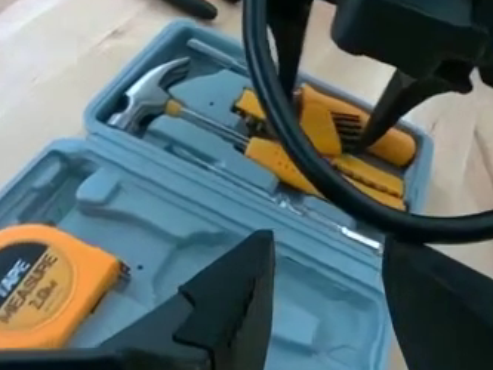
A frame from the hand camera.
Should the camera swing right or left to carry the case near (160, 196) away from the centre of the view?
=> Right
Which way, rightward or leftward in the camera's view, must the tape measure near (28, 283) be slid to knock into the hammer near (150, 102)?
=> Rightward
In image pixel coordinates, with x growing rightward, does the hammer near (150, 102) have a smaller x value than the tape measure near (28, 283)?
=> No
